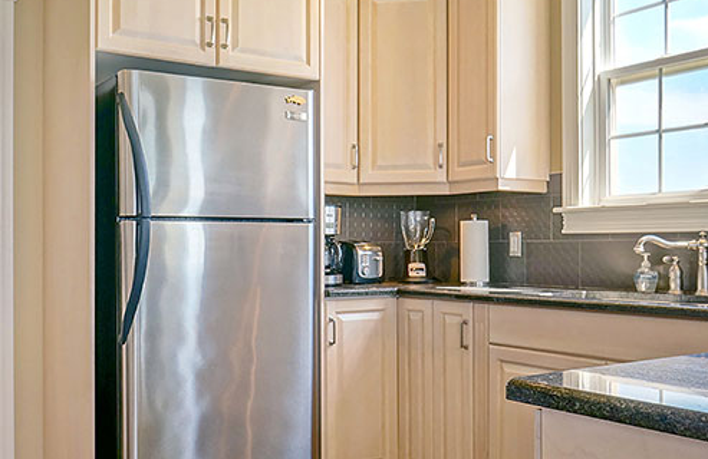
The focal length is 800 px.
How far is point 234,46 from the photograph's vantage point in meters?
3.01

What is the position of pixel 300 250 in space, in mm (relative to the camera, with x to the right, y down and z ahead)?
(-201, 79, 3009)

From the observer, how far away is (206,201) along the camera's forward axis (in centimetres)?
277

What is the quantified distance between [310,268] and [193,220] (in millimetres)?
521

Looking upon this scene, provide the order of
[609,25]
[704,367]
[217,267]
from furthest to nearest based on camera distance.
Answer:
[609,25] → [217,267] → [704,367]

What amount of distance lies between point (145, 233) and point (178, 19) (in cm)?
81

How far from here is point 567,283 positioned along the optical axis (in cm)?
344

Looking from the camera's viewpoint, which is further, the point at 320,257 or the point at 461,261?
the point at 461,261

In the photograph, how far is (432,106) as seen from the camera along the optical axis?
3647mm

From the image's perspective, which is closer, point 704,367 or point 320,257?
point 704,367

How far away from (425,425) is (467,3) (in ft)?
5.97

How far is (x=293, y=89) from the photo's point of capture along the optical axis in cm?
301

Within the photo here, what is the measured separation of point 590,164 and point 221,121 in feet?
5.29

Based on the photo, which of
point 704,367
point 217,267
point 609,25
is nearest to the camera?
point 704,367

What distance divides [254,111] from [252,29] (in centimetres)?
37

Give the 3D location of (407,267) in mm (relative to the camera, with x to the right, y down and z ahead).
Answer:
(265, 192, 4022)

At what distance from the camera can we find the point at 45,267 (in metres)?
3.16

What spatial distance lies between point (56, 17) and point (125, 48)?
1.65 ft

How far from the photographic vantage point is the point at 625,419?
2.87 ft

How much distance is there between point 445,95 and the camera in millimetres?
3631

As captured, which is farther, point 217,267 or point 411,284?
point 411,284

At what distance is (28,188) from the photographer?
316cm

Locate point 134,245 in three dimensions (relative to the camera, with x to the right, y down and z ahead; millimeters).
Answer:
(-731, 55, 2632)
